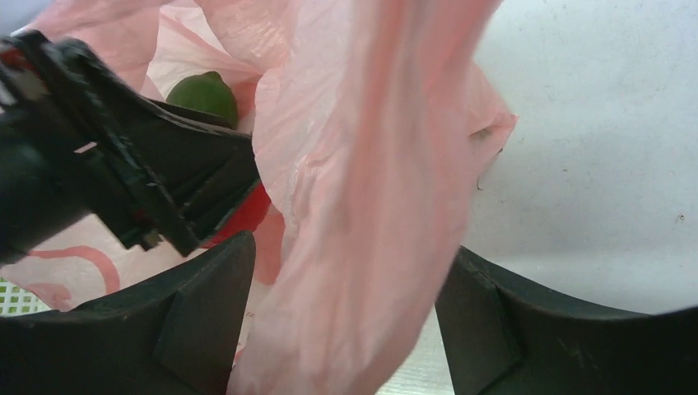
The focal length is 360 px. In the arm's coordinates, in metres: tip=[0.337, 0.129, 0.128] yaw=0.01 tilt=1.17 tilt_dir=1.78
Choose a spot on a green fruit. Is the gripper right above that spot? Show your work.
Green fruit: pixel (202, 94)
Where the gripper would land: (414, 261)
Gap right in the image ≈ -0.156 m
Gap up in the image ≈ 0.137 m
Image right, in the arm's axes = (cos(yaw), sin(yaw)) = (cos(0.01), sin(0.01)) = (1.000, 0.010)
Image up, in the arm's axes = (-sin(yaw), cos(yaw)) = (-0.010, 1.000)
Move = gap right × image right + gap up × image up = -0.156 × (1.000, 0.010) + 0.137 × (-0.010, 1.000) = (-0.157, 0.135) m
New position = tip + move = (0.337, 0.129) + (-0.157, 0.135) = (0.180, 0.264) m
Distance to move = √((-0.157)² + 0.135²) = 0.207 m
Lined up (within 0.02 m)? 0.207 ≥ 0.02, so no
